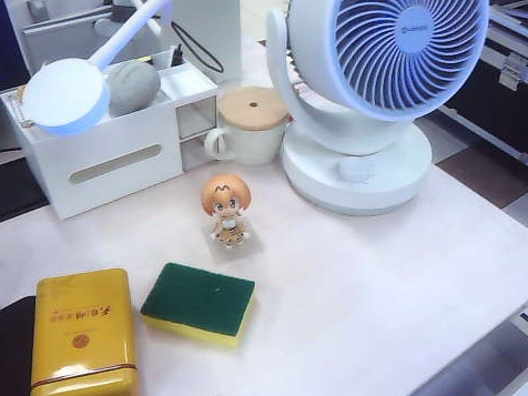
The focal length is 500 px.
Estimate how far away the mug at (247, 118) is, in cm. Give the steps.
Real size ≈ 11.3 cm
Opposite edges: (239, 162), (254, 87)
Size in the image = √((254 − 239)² + (162 − 87)²) = 76 px
Distance = focal length × real size / size in the image = 500 × 11.3 / 76 = 74.3 cm
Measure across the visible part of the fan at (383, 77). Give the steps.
Real size ≈ 22.7 cm
Opposite edges: (272, 77), (466, 77)
Size in the image = 466 − 272 = 194 px
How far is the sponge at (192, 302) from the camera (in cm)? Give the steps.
Real size ≈ 10.6 cm
Opposite edges: (149, 292), (246, 315)
Size in the image = √((246 − 149)² + (315 − 292)²) = 100 px
Distance = focal length × real size / size in the image = 500 × 10.6 / 100 = 53.0 cm
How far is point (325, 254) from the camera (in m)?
0.619
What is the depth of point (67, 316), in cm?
46.6
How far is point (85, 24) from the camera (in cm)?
70.3
